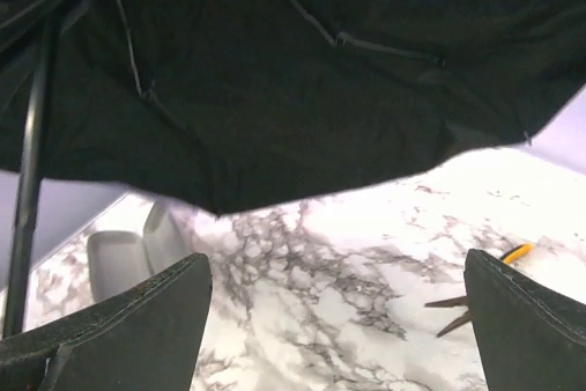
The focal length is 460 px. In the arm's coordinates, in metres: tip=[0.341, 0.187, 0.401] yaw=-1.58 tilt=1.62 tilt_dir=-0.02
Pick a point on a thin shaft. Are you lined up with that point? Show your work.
Thin shaft: pixel (30, 175)
Where the gripper would land, going straight down: below the image
Offset right in the image ≈ -0.154 m
Offset up in the image ≈ 0.073 m
Image right, in the arm's axes = (cos(yaw), sin(yaw)) = (cos(-1.58), sin(-1.58)) = (-0.009, -1.000)
Image up, in the arm's axes = (-sin(yaw), cos(yaw)) = (1.000, -0.009)
Move = offset right × image right + offset up × image up = -0.154 × (-0.009, -1.000) + 0.073 × (1.000, -0.009) = (0.074, 0.153) m
New position = tip + move = (0.341, 0.187) + (0.074, 0.153) = (0.415, 0.340) m
Length of the move = √(0.074² + 0.153²) = 0.170 m
Lined up (within 0.02 m)? 0.170 ≥ 0.02, so no
